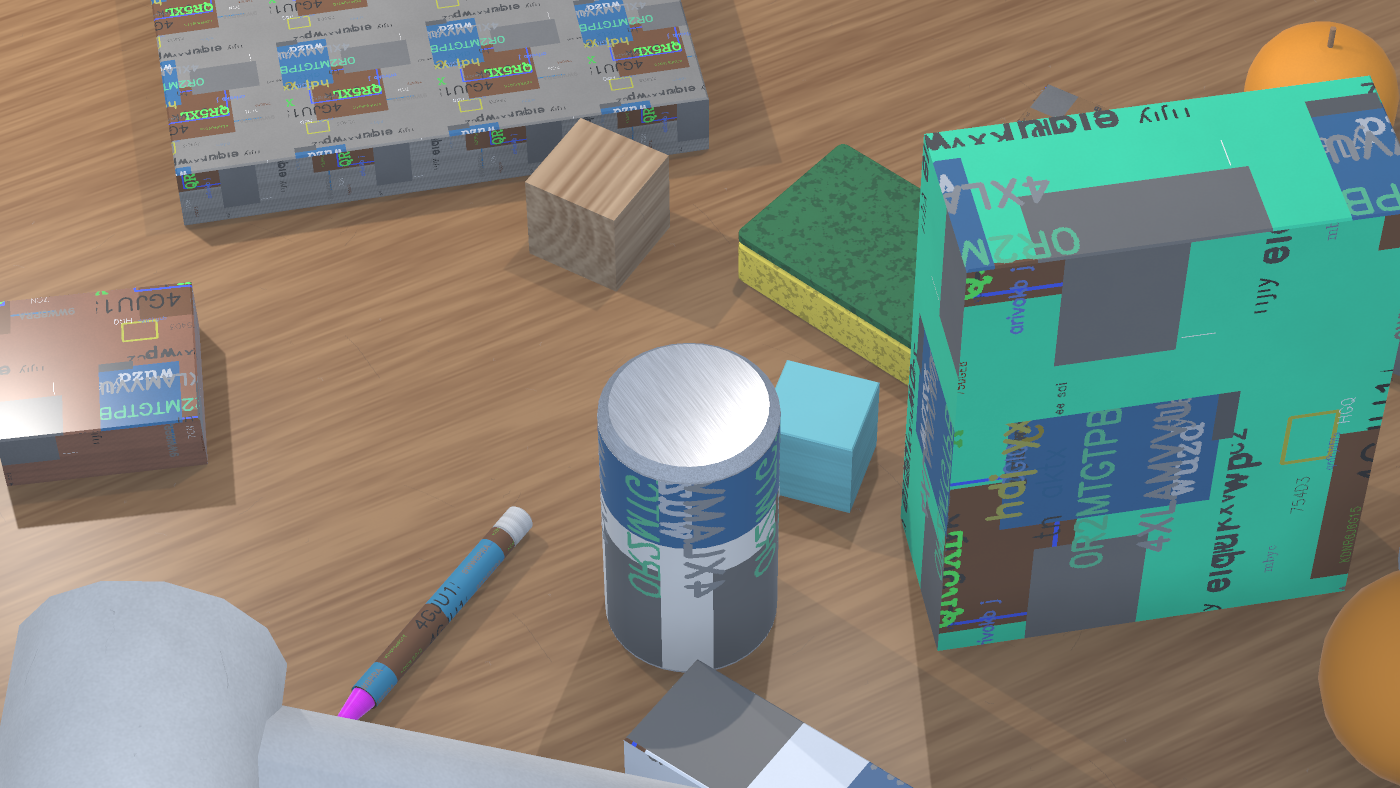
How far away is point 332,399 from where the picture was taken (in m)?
1.428

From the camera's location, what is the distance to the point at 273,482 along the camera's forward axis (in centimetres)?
140.0

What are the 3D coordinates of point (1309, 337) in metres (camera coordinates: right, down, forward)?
(0.214, -0.020, 1.239)

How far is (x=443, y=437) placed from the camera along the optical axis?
141.4 centimetres

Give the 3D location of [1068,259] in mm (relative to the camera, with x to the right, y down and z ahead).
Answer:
(124, -45, 1185)

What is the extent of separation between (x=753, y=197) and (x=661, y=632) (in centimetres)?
25.5

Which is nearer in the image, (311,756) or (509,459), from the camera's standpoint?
(311,756)

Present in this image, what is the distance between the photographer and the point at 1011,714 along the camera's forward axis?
4.346 ft

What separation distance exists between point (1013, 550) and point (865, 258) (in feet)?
0.595

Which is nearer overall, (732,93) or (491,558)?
(491,558)

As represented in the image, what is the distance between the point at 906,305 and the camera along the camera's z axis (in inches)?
55.88

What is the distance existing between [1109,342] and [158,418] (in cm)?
39.1

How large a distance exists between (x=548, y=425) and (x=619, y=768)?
170 millimetres

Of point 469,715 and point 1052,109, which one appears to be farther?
point 1052,109

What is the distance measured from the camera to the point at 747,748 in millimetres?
1270

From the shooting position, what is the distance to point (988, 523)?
50.70 inches

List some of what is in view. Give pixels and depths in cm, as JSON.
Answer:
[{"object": "cube", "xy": [598, 204], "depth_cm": 143.8}, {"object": "box", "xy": [101, 384], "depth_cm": 139.6}]

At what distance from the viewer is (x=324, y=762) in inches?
30.16
